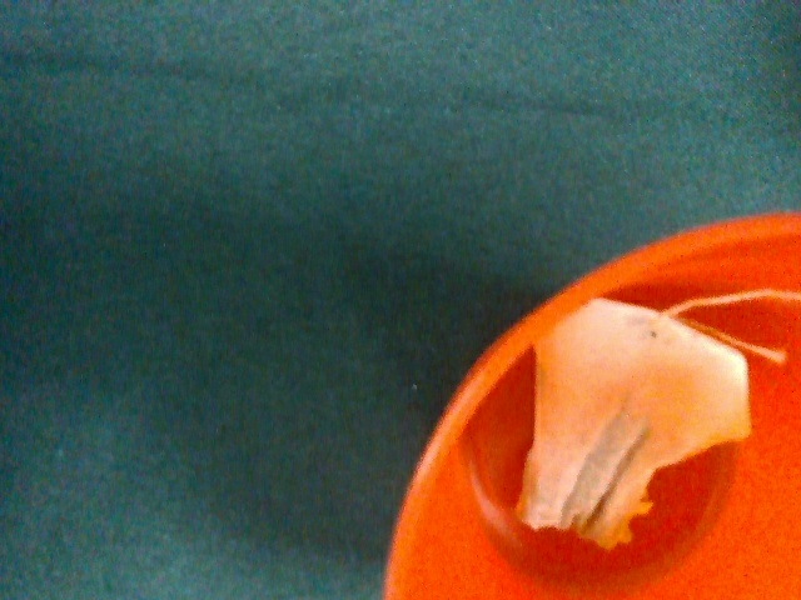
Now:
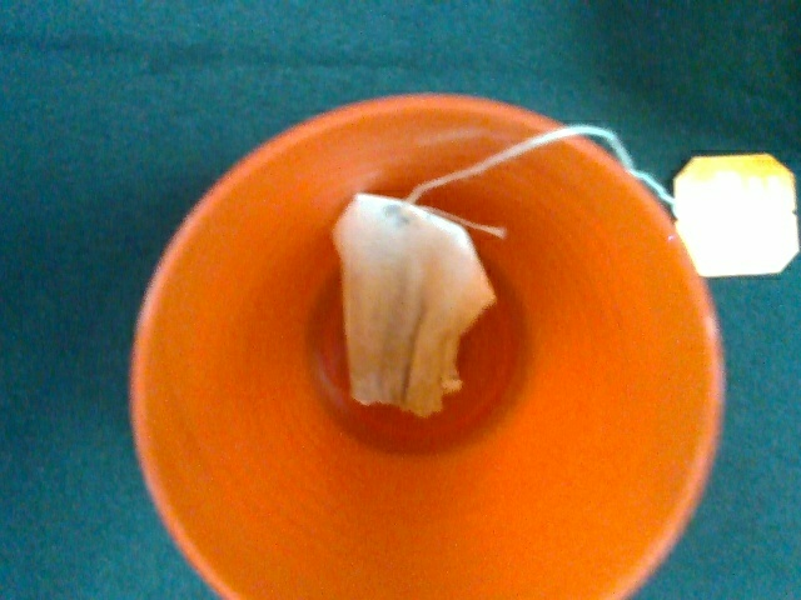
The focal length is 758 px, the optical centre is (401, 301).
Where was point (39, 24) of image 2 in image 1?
[147, 46]
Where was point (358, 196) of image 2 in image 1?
[595, 302]
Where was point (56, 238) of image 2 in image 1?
[160, 304]
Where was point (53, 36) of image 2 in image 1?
[163, 62]
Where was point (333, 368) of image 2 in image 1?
[486, 473]
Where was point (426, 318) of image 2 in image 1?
[646, 444]
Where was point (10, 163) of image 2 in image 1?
[107, 212]
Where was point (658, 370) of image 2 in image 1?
out of view
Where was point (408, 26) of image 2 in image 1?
[592, 65]
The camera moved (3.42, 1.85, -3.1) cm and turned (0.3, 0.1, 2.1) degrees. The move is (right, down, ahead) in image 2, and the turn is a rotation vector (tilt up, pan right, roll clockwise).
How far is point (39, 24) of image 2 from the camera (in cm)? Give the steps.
Same point in image 1: (147, 46)
Lens distortion: small
With the camera's turn undone = (147, 46) rotated by (-0.3, -0.1, -2.1) degrees = (137, 60)
Disparity in x = 137 − 39 = 98 px
Pixels from centre = 137 − 401 = -264 px
Depth = (focal length × move right − pixels from centre × move ahead) / disparity = (758 × 3.42 − (-264) × (-3.1)) / 98 = (2592.36 − 818.4) / 98 = 1773.96 / 98 = 18.1 cm
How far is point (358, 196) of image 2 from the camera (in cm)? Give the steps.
Same point in image 1: (595, 302)
Lens distortion: small
With the camera's turn undone = (595, 302) rotated by (-0.3, -0.1, -2.1) degrees = (594, 299)
Disparity in x = 594 − 358 = 236 px
Pixels from centre = 594 − 401 = 193 px
Depth = (focal length × move right − pixels from centre × move ahead) / disparity = (758 × 3.42 − 193 × (-3.1)) / 236 = (2592.36 − (-598.3)) / 236 = 3190.66 / 236 = 13.5 cm
